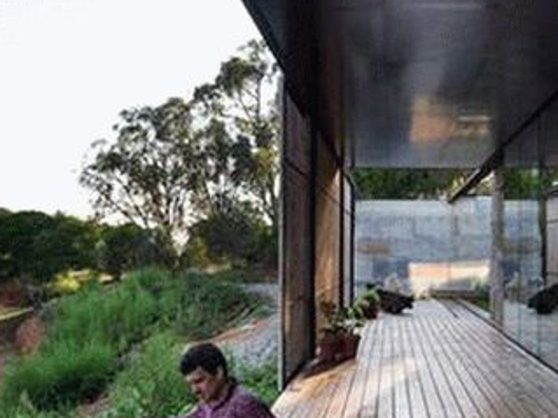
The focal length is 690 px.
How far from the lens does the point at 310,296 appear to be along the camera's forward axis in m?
7.30

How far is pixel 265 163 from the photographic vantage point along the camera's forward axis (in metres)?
18.4

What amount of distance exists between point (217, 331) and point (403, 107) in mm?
7856

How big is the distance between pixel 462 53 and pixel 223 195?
563 inches

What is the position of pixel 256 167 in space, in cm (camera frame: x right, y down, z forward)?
(-58, -111, 1859)

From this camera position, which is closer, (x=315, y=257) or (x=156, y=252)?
(x=315, y=257)

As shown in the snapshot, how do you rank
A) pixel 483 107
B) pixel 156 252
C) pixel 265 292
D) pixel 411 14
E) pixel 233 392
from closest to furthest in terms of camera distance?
pixel 233 392, pixel 411 14, pixel 483 107, pixel 265 292, pixel 156 252

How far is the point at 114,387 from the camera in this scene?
8.80 metres

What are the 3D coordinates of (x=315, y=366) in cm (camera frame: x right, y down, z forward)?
(37, 157, 677)

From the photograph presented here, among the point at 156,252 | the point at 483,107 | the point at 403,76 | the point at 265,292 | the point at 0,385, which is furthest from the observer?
the point at 156,252

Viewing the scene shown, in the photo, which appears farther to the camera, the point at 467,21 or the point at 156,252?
the point at 156,252

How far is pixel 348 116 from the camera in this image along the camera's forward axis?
717 centimetres

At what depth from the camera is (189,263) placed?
18.3 meters

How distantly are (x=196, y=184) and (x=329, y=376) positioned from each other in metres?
13.2

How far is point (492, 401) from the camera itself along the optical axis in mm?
4870

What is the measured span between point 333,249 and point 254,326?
356cm

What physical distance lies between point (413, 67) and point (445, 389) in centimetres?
255

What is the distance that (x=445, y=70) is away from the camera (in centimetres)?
524

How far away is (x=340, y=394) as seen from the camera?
17.4 ft

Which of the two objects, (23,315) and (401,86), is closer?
(401,86)

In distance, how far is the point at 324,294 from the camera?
8.60 metres

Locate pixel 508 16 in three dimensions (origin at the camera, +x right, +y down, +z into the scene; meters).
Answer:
(1.33, -1.12, 3.94)

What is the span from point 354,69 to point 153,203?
1451cm
